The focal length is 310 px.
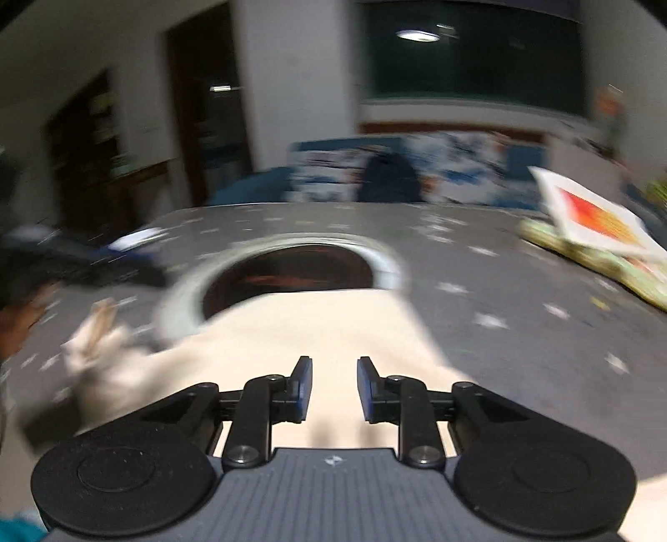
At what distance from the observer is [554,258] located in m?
0.358

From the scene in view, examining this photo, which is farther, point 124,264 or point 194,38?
point 194,38

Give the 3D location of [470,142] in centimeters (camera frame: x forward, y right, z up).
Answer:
(153.0, 80.3, 84.5)

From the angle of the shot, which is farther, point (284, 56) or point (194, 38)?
point (194, 38)

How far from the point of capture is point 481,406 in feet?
0.252

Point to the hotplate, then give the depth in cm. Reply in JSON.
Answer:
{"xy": [291, 270], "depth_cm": 41.5}

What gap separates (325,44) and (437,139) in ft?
3.405

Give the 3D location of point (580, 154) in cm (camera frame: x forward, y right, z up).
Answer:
(130.4, 152.3, 82.1)

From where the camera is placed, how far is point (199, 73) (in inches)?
95.70

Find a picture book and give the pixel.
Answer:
(600, 217)

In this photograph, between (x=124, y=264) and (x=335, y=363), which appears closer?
(x=124, y=264)

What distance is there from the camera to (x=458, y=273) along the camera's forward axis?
13.85 inches

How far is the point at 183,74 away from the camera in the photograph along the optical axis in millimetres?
2196

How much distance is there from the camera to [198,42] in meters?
2.214

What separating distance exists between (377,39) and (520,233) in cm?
265.4

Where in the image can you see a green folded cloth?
[605, 262]

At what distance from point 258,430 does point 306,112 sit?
2301 mm

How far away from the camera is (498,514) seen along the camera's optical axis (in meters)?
0.035

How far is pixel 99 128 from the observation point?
2.638 m

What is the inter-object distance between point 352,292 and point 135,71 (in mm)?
3444

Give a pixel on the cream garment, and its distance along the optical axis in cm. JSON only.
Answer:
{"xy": [333, 324], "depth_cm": 28.9}
